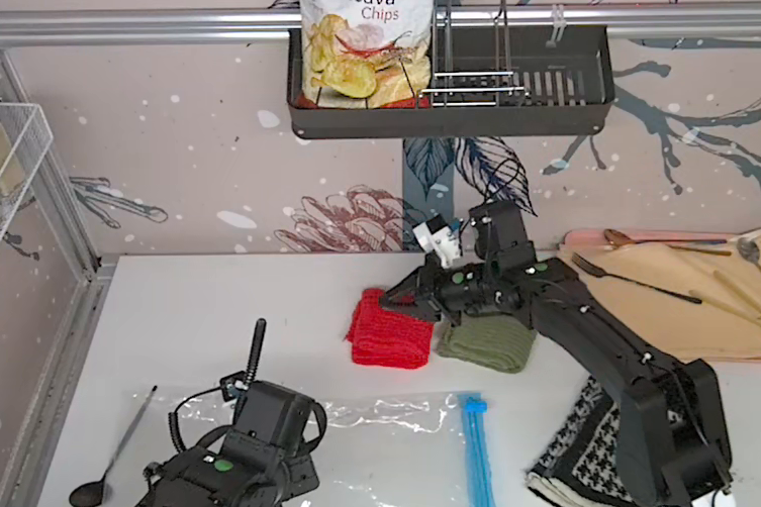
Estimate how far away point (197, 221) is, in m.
1.242
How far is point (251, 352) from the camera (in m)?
0.700
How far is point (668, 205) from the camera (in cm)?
124.0
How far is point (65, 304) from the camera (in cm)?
124.2
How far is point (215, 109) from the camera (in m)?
1.094
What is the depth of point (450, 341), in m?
1.067
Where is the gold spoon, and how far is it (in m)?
(614, 237), 1.247 m
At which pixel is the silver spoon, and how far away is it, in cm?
(748, 248), 122.8 cm
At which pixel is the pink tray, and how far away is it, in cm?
(602, 236), 125.0 cm
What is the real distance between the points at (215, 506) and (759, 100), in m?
0.983
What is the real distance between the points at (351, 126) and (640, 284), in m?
0.561
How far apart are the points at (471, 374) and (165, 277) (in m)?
0.538
